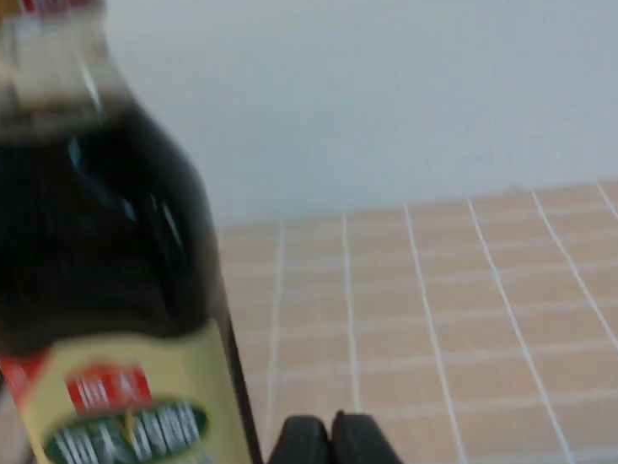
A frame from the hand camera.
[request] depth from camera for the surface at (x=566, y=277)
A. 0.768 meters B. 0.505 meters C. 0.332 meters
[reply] B
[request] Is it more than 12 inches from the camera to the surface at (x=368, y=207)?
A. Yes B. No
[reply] A
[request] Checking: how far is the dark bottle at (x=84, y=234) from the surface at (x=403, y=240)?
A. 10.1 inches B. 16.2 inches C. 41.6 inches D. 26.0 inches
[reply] B
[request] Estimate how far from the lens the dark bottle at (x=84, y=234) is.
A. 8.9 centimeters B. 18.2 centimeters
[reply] B
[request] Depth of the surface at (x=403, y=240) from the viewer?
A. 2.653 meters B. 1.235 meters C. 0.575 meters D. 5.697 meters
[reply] C
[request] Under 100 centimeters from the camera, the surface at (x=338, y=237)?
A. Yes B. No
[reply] A
